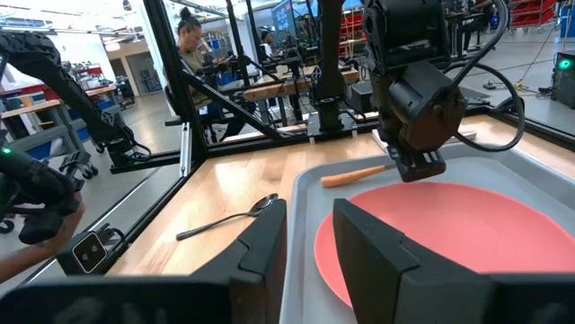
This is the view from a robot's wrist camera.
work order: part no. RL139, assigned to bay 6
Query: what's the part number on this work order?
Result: the part number is RL139.
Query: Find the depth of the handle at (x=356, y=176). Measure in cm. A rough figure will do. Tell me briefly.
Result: Depth: 51 centimetres.
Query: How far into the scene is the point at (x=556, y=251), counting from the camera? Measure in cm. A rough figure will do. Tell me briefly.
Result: Close to 27 centimetres.
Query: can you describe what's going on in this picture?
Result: a black gripper is reaching over a wooden tabletop with a grey tray, a pinkish-red plate and a spoon, and another robot arm hangs above the tray. behind a black metal frame, there's a busy workspace with people, more equipment and red and blue bins.
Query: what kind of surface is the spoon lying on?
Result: it's lying on a light wooden tabletop.
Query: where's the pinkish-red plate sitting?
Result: the plate is in the grey tray.
